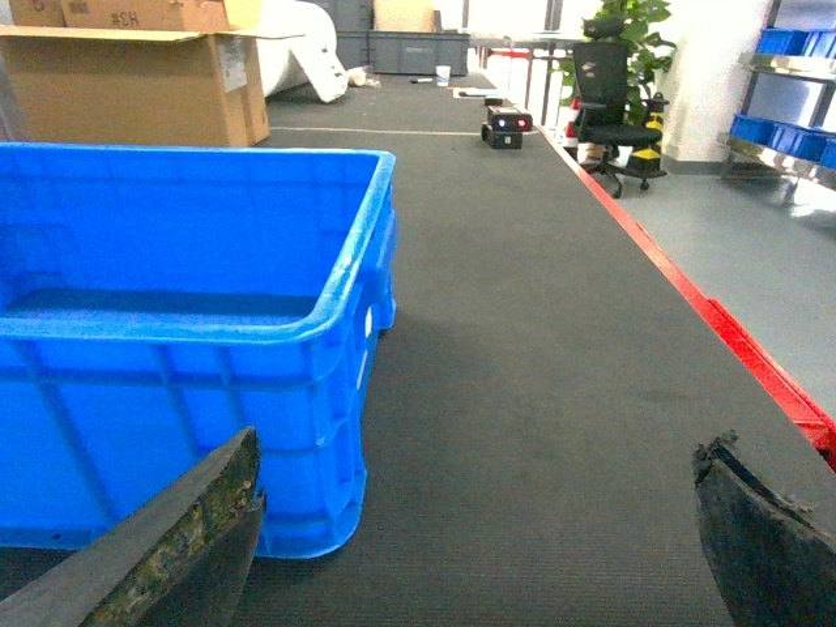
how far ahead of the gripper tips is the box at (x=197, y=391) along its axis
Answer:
~121mm
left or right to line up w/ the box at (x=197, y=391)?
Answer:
left
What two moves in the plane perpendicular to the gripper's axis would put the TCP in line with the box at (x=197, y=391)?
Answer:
left: 120mm; down: 82mm
